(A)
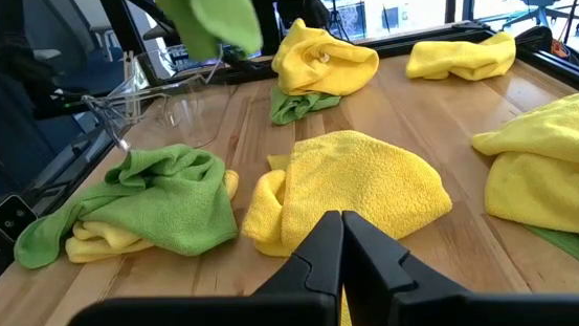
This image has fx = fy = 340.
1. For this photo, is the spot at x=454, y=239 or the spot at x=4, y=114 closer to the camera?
spot at x=454, y=239
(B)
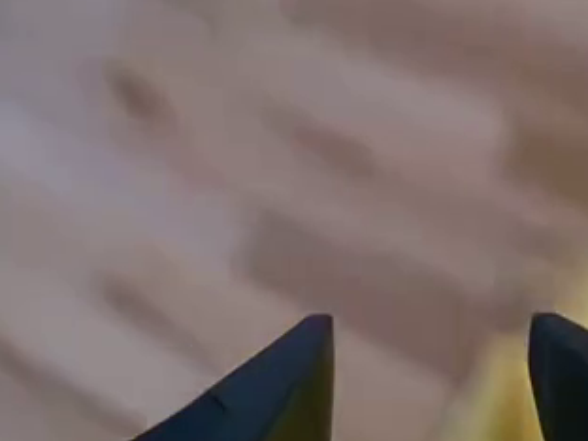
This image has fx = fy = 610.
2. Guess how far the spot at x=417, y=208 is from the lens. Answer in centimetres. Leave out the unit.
29.5
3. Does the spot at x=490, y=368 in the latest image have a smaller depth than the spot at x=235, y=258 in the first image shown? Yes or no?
yes
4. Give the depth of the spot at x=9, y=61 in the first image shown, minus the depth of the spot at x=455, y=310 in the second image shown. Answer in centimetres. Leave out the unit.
46.2
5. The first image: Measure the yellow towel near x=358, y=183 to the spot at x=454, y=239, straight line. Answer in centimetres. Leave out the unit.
9.8
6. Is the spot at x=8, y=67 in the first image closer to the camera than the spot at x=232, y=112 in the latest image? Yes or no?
no
